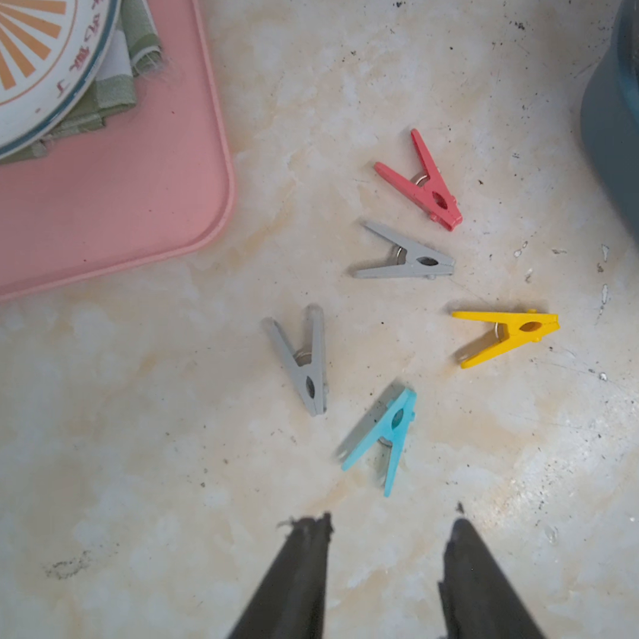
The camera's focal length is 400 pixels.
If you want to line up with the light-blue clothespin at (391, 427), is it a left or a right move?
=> The side of the gripper that the light-blue clothespin at (391, 427) is on is the right.
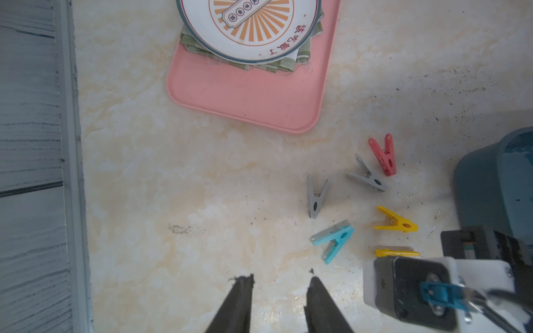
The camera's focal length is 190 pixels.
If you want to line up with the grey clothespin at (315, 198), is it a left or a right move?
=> The side of the gripper that the grey clothespin at (315, 198) is on is the right.
